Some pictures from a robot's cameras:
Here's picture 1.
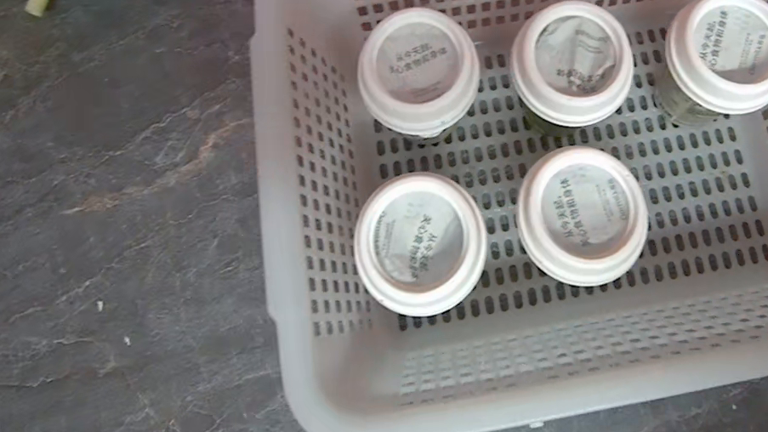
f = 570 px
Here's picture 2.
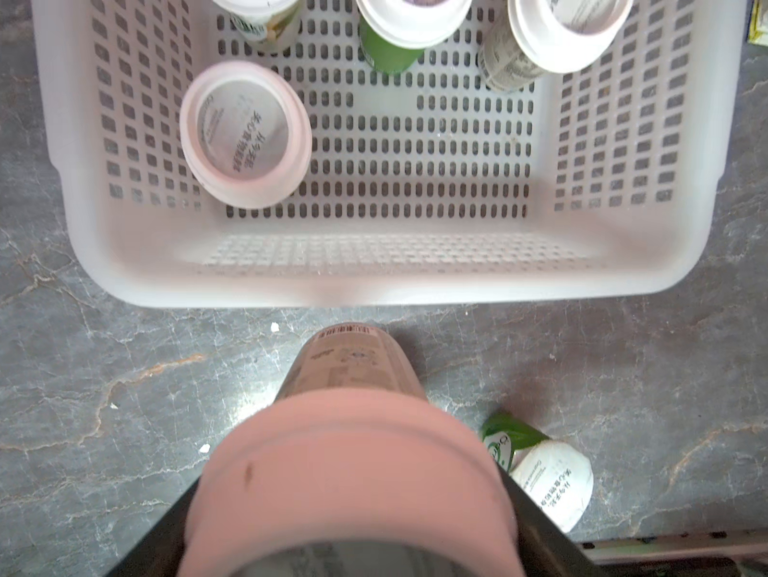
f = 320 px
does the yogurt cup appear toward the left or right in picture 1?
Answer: right
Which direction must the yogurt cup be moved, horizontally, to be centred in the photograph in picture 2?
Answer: right
